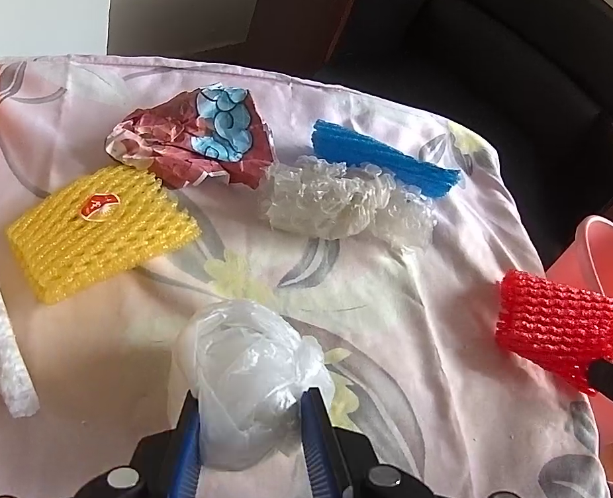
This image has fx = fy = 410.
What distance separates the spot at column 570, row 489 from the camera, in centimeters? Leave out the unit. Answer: 18
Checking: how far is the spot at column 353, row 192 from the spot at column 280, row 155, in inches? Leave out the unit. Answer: 3
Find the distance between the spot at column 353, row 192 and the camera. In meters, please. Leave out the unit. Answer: 0.21
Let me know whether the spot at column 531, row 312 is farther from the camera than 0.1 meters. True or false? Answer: True
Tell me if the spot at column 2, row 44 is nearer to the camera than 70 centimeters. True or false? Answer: True
